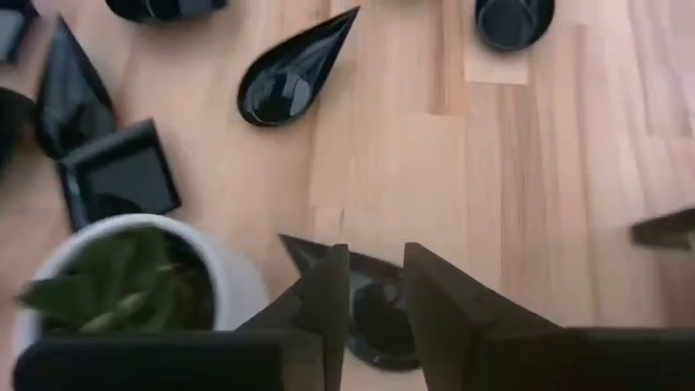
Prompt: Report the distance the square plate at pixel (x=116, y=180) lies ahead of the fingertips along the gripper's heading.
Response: about 11 cm

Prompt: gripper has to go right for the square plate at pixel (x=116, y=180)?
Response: no

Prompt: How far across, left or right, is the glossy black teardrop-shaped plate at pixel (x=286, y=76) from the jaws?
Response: left: 5 cm

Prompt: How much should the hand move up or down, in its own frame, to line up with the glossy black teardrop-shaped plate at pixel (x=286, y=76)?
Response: up: 5 cm

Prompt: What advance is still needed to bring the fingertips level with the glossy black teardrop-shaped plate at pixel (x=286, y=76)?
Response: about 14 cm

